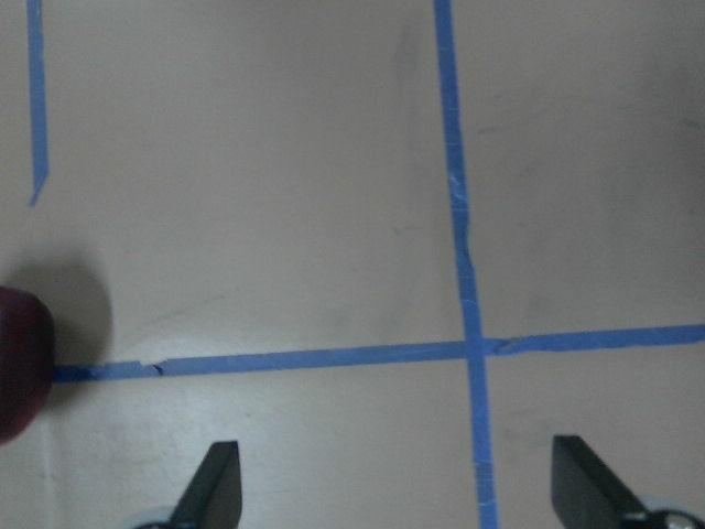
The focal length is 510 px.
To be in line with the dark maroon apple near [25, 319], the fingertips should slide 19.1 cm to the left.
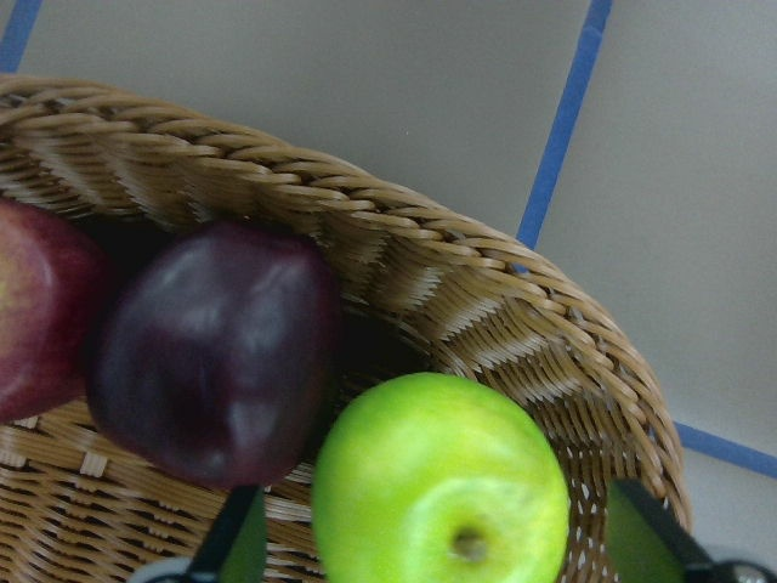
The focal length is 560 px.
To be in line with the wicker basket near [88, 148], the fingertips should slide 11.0 cm to the left.
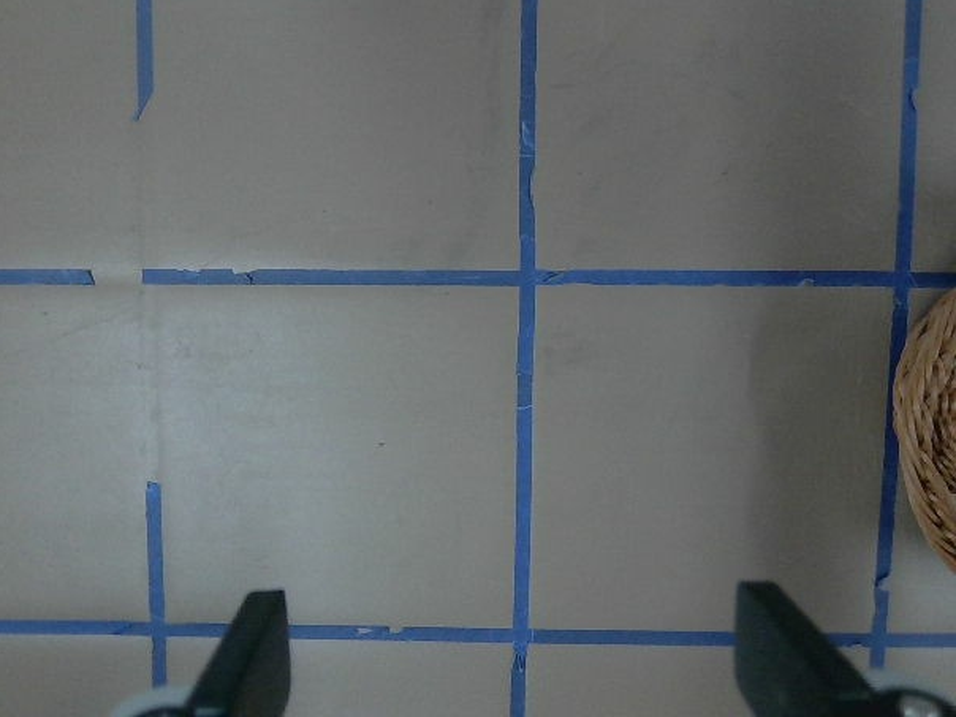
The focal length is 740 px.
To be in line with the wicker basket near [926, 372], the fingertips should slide 24.4 cm to the right.
